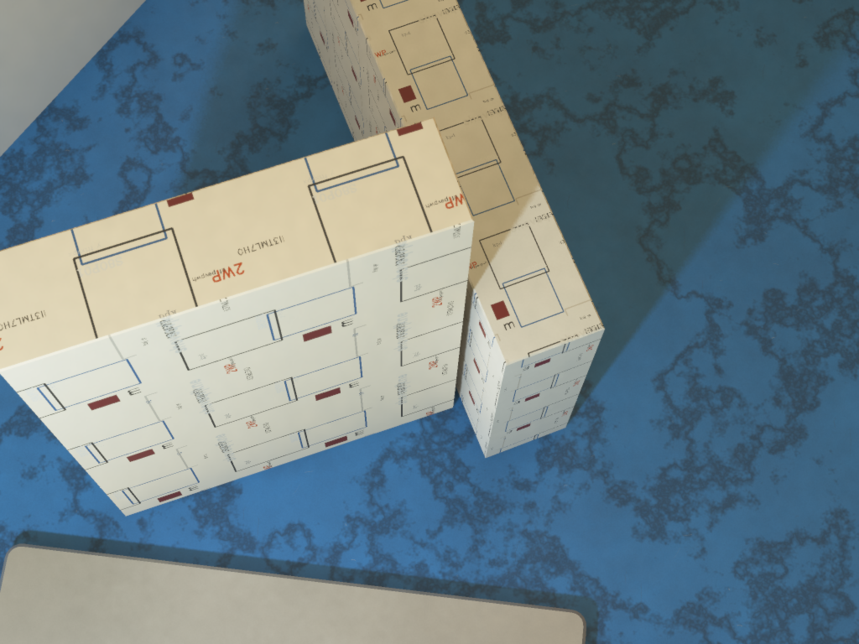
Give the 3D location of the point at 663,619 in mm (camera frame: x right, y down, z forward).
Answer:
(134, 170, 866)

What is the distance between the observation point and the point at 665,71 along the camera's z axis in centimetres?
97.8

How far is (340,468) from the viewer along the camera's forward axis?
35.08 inches

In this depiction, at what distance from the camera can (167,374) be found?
67.5 cm

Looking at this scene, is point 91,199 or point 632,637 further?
point 91,199

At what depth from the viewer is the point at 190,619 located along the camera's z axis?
85.0 cm

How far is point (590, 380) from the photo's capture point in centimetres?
91.1

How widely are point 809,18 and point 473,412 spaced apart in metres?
0.357

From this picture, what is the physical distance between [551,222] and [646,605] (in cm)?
25.6

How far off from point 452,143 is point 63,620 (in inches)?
13.75

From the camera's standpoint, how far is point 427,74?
2.509 feet

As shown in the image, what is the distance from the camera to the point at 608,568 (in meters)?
0.874

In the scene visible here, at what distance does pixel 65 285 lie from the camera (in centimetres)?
61.5

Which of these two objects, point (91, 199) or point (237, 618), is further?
point (91, 199)

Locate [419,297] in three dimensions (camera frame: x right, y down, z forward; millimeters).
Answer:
(-5, -11, 694)

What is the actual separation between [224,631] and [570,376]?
246 mm

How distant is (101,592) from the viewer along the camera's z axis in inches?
33.61

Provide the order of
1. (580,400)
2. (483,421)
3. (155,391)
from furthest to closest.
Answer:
(580,400)
(483,421)
(155,391)

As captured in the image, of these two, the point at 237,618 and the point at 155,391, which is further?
the point at 237,618

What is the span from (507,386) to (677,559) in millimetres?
191

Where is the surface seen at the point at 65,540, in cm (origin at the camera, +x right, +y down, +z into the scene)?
(-21.1, 12.6, 87.5)

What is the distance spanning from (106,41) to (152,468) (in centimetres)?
31.8

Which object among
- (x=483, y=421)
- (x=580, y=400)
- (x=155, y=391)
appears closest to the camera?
(x=155, y=391)
